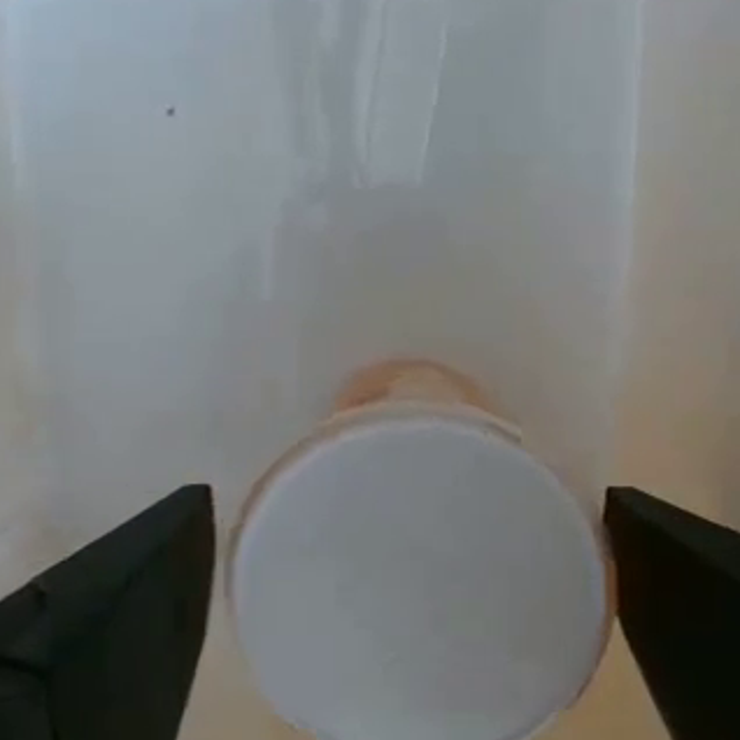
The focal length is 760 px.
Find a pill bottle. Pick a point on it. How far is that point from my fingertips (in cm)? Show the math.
Where the fingertips would meet: at (420, 514), depth ≈ 10.9 cm
Pill bottle: at (422, 582), depth ≈ 8.3 cm
Ahead = object depth − fingertip depth = 8.3 − 10.9 = -2.6 cm
Right of the fingertips ≈ -0.2 cm
Down from the fingertips ≈ 0.3 cm
Total distance = √(ahead² + right² + down²) = √((-2.6)² + (-0.2)² + 0.3²) = 2.6 cm
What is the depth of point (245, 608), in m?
0.085
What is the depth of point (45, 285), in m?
0.157
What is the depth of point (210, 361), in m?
0.155
